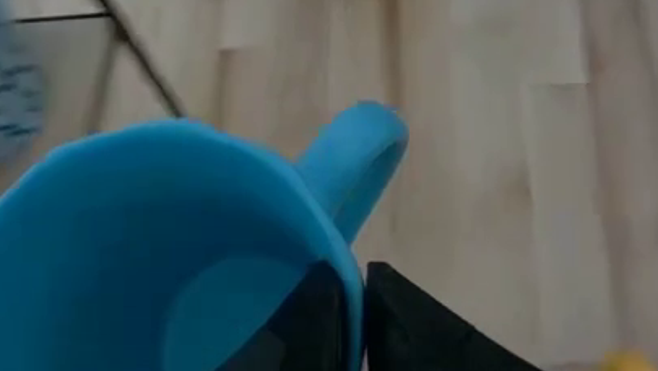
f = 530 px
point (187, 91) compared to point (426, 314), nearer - point (426, 314)
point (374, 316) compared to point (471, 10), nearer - point (374, 316)
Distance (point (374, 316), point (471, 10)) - 0.370 m
